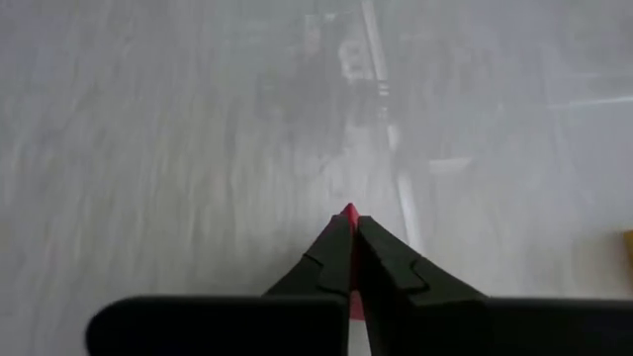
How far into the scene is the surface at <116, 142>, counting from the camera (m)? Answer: 0.159 m
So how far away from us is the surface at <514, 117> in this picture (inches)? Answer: 6.7 in
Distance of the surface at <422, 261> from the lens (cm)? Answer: 7.2 cm
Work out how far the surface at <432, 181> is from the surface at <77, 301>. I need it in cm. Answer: 17.0 cm
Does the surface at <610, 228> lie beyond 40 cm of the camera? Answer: no
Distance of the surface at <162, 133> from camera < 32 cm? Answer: yes
